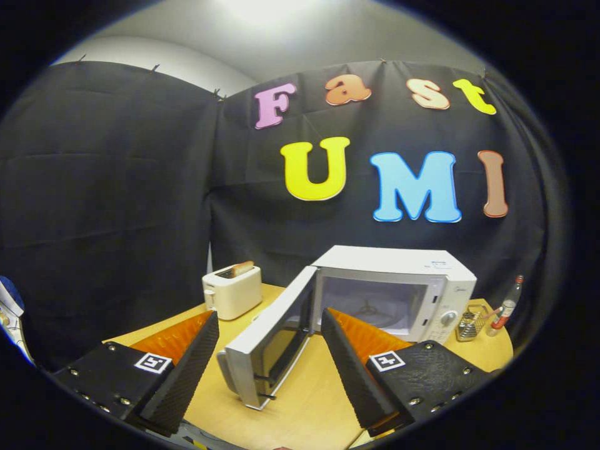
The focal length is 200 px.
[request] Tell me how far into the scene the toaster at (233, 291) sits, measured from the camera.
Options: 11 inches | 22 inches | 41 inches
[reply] 22 inches
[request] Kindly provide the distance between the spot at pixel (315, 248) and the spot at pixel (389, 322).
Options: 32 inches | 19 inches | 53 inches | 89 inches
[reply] 19 inches
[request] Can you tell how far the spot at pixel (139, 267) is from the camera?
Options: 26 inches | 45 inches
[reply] 26 inches
